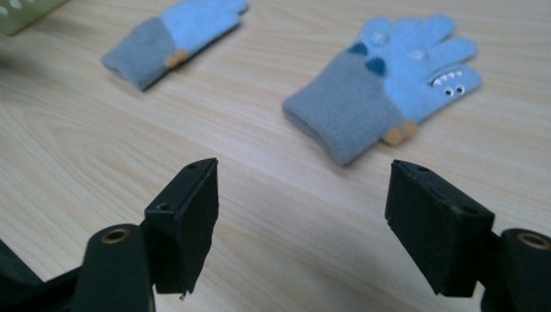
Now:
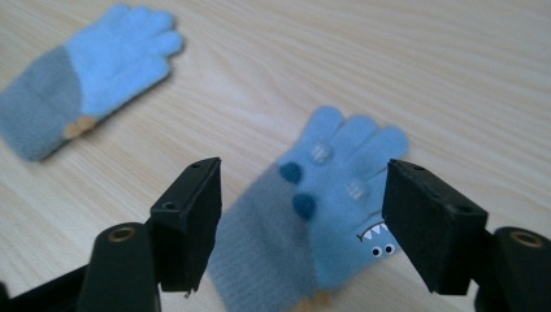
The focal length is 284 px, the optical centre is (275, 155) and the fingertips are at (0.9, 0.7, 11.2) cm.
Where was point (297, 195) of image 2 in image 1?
[367, 61]
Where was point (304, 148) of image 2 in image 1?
[365, 38]
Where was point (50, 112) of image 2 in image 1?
[152, 51]
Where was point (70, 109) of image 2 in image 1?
[167, 48]
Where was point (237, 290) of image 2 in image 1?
[332, 121]
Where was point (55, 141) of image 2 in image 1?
[157, 69]
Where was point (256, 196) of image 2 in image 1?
[332, 70]
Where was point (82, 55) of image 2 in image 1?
[171, 19]
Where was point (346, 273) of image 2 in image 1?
[425, 108]
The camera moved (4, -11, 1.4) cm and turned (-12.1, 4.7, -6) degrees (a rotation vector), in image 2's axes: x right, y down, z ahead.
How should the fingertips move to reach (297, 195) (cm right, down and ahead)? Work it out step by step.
Same point in image 1: (367, 61)
Lens distortion: small
Without the rotation = (367, 61) rotated by (12.1, -4.7, 6) degrees = (362, 2)
Parallax in y = 2 − 195 = -193 px
Pixels from centre = 2 − 155 = -153 px
Depth = (focal length × move down − pixels from centre × move ahead) / parallax = (284 × (-11) − (-153) × 1.4) / (-193) = (-3124 − (-214.2)) / (-193) = -2909.8 / (-193) = 15.1 cm
Right of the camera = (x − centre x) × depth / focal length = (297 − 275) × 15.1 / 284 = 1.2 cm
Down from the camera = (y − centre y) × depth / focal length = (195 − 155) × 15.1 / 284 = 2.1 cm
Offset = (right, down, depth) − fingertips = (1.2, 2.1, 15.1) − (0.9, 0.7, 11.2) = (0.3, 1.4, 3.9) cm
Between the fingers? no
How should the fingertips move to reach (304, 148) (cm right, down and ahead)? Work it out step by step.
Same point in image 1: (365, 38)
Lens distortion: small
Without the rotation = (365, 38) rotated by (12.1, -4.7, 6) degrees = (365, -25)
Parallax in y = -25 − 148 = -173 px
Pixels from centre = -25 − 155 = -180 px
Depth = (focal length × move down − pixels from centre × move ahead) / parallax = (284 × (-11) − (-180) × 1.4) / (-173) = (-3124 − (-252)) / (-173) = -2872 / (-173) = 16.6 cm
Right of the camera = (x − centre x) × depth / focal length = (304 − 275) × 16.6 / 284 = 1.7 cm
Down from the camera = (y − centre y) × depth / focal length = (148 − 155) × 16.6 / 284 = -0.4 cm
Offset = (right, down, depth) − fingertips = (1.7, -0.4, 16.6) − (0.9, 0.7, 11.2) = (0.8, -1.1, 5.4) cm
Between the fingers? no
